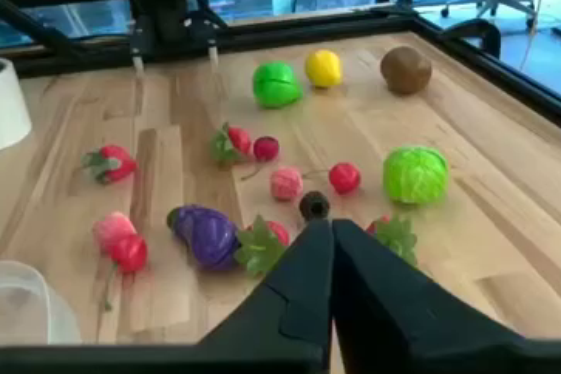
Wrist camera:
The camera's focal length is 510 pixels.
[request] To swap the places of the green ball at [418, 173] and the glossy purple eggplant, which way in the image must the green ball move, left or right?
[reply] left
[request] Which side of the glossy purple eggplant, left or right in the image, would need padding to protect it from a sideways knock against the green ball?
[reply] right
